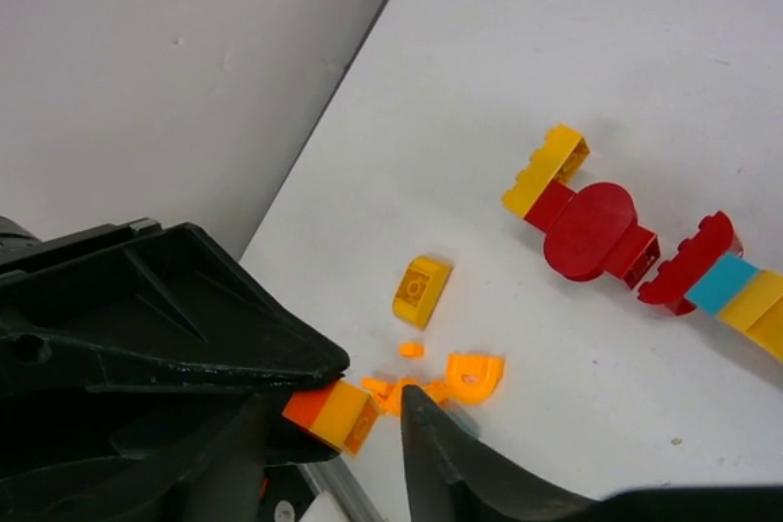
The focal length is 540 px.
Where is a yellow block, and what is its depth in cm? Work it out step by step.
Pixel: (564, 149)
Opposite edges: (515, 214), (578, 131)
Apparent size = sqrt((578 - 515)**2 + (214 - 131)**2) = 104 px
Real size ~ 6.4 cm
Distance = focal length * real size / apparent size = 540 * 6.4 / 104 = 33.2 cm
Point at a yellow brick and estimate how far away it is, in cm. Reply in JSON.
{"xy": [763, 291], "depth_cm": 25.8}
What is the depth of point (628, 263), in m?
0.306
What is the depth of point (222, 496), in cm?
8.9
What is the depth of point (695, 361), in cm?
32.3
